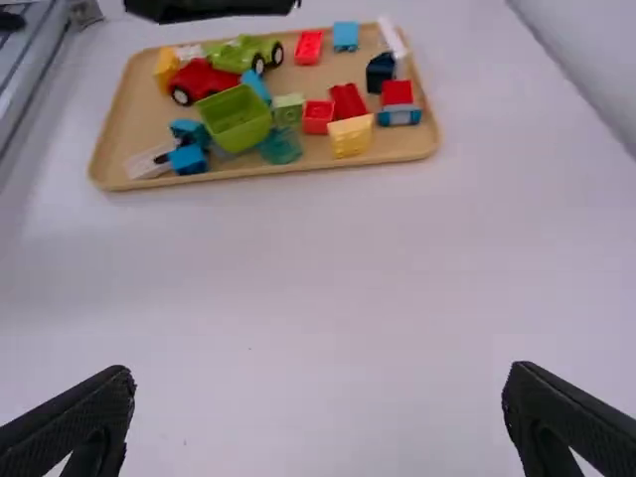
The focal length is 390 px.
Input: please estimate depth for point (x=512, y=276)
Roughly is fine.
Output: Approx. 32 cm
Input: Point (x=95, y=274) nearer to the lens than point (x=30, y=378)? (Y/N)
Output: N
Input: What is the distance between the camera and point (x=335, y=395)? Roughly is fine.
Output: Approx. 28 cm
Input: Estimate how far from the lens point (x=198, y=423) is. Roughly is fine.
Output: Approx. 28 cm
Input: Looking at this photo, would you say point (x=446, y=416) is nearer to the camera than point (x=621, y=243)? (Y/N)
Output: Y
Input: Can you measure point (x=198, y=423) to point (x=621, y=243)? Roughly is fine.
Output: Approx. 38 cm
